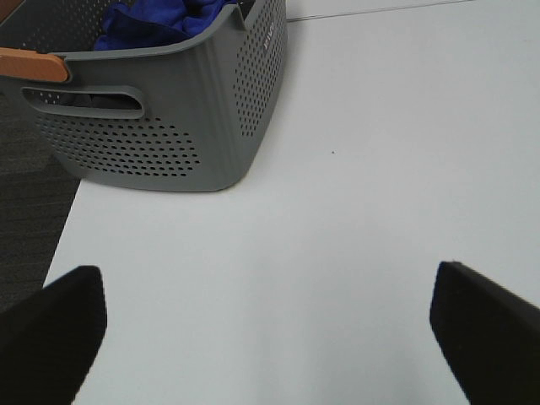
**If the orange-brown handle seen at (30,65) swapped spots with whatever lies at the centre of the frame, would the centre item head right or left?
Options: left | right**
left

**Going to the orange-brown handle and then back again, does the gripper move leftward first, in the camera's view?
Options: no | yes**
yes

